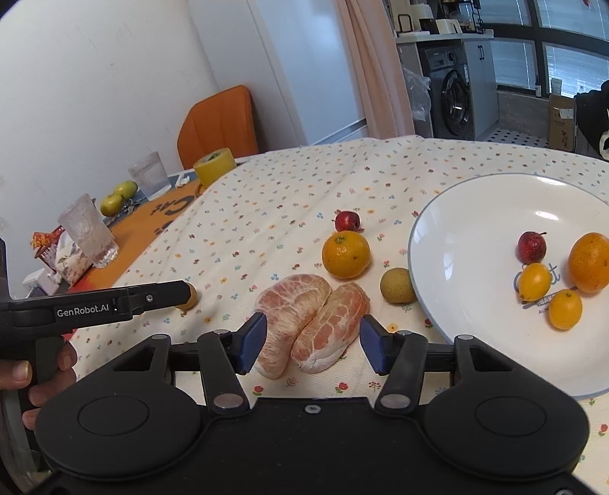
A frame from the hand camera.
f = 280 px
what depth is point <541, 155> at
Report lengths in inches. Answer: 11.4
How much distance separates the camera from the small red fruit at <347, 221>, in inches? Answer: 10.4
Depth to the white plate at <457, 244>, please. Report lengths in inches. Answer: 7.9
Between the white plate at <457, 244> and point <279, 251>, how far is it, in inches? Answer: 6.5
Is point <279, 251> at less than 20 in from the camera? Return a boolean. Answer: true
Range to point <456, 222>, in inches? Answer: 8.2
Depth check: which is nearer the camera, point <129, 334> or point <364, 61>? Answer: point <129, 334>
